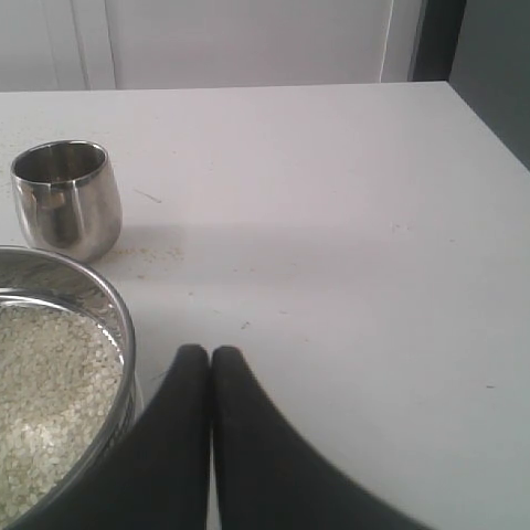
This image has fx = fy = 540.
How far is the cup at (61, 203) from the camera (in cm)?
37.4
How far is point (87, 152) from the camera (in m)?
0.403
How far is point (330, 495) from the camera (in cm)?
6.4
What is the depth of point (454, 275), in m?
0.380
